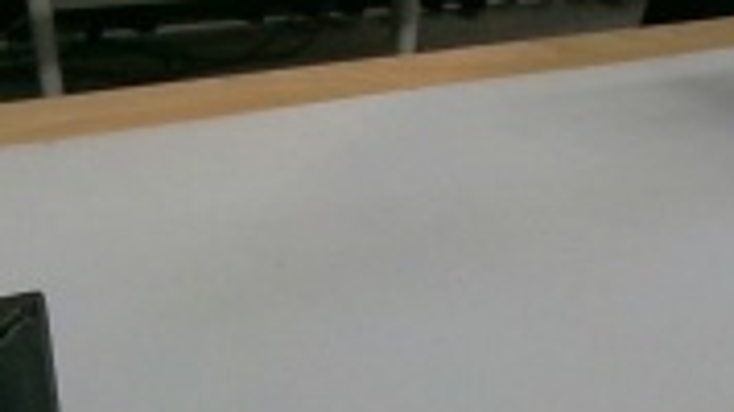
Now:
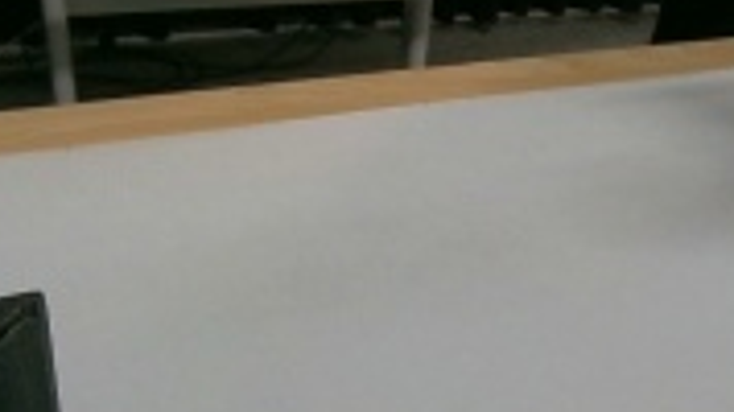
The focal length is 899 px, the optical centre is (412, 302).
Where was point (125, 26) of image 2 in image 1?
[112, 19]
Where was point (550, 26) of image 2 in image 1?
[540, 12]
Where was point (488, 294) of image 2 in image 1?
[481, 281]
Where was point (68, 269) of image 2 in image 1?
[56, 264]
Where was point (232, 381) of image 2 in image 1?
[224, 373]
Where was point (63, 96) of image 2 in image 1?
[50, 90]
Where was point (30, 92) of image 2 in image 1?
[17, 87]
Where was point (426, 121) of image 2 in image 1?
[416, 108]
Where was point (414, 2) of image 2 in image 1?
out of view
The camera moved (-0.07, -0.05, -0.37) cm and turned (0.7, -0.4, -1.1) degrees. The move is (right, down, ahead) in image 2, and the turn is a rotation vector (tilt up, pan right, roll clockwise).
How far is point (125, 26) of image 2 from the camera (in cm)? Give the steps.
Match in image 1: (112, 19)
Lens distortion: small
Without the rotation = (112, 19) rotated by (-0.7, 0.4, 1.1) degrees = (125, 26)
Shift in x = 125 - 125 = 0 px, too small to triangulate
Estimated depth ≈ 218.3 cm
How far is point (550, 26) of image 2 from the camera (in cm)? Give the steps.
Match in image 1: (540, 12)
Lens distortion: small
Without the rotation = (540, 12) rotated by (-0.7, 0.4, 1.1) degrees = (551, 26)
Shift in x = 551 - 550 = 1 px, too small to triangulate
Estimated depth ≈ 268.6 cm
